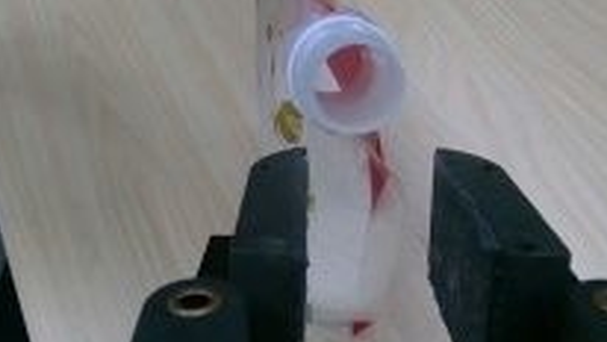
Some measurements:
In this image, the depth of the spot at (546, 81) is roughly 34.8 cm.
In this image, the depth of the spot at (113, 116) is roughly 35.4 cm.
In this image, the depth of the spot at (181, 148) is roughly 33.9 cm.
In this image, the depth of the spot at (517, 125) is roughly 33.4 cm.
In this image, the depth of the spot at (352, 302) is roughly 21.4 cm.
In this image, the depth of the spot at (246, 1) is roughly 39.5 cm.
